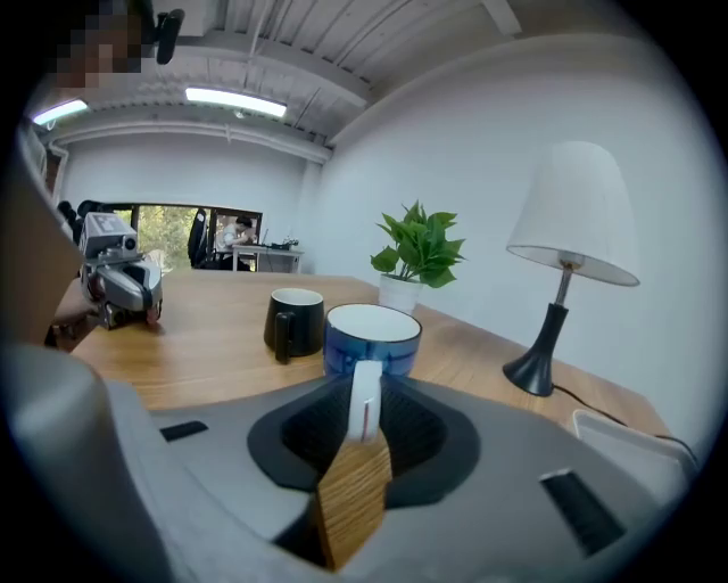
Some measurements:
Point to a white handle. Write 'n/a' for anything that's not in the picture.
(366,394)
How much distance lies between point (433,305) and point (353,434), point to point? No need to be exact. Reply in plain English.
As the crow flies, point (433,305) to point (353,434) is 104 cm.
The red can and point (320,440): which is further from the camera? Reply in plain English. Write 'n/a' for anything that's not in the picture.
n/a
